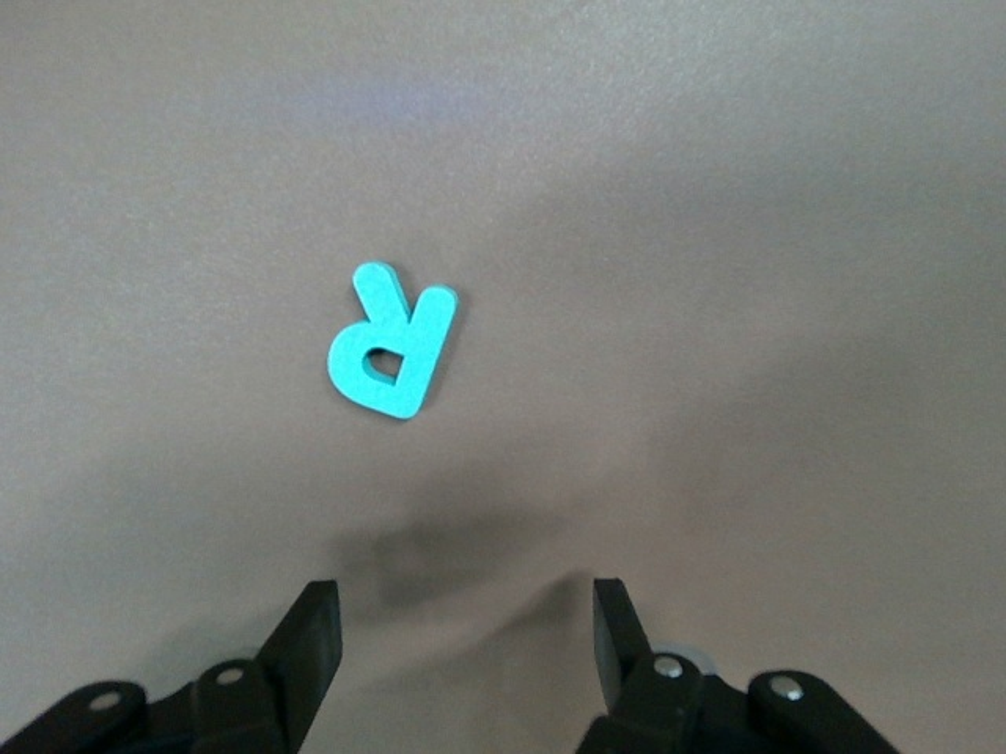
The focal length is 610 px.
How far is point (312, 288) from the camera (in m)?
0.153
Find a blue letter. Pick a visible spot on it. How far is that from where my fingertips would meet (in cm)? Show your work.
Where the fingertips would meet: at (466, 600), depth ≈ 16.4 cm
Blue letter: at (414, 336), depth ≈ 14.8 cm
Ahead = object depth - fingertip depth = 14.8 - 16.4 = -1.6 cm
Right of the fingertips ≈ -1.2 cm
Down from the fingertips ≈ -7.0 cm
Distance = sqrt(ahead^2 + right^2 + down^2) = sqrt((-1.6)^2 + (-1.2)^2 + (-7.0)^2) = 7.3 cm
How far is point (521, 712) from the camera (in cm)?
17.8
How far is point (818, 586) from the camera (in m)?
0.174
